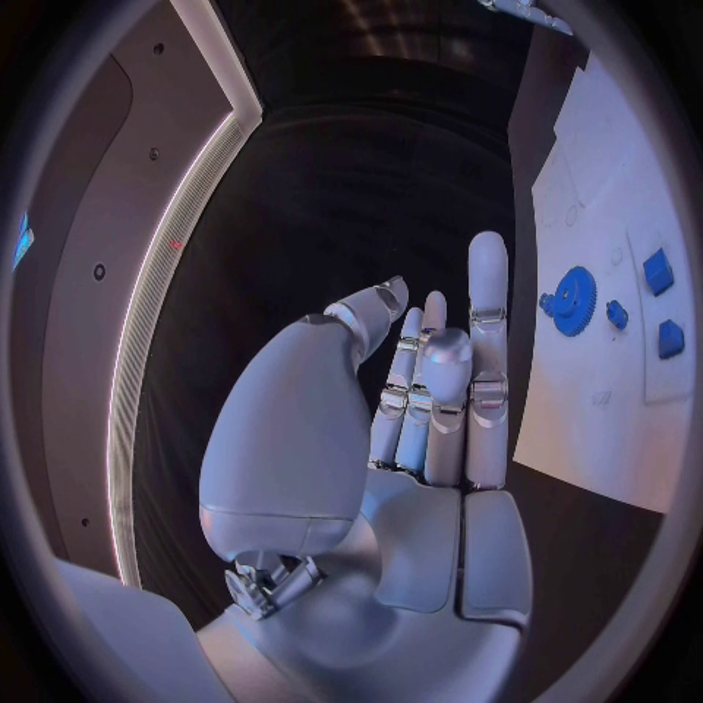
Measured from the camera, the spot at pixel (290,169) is 78.1 cm away.
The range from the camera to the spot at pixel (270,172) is 81.7 cm.
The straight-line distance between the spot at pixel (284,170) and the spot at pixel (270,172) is 10.3 cm.
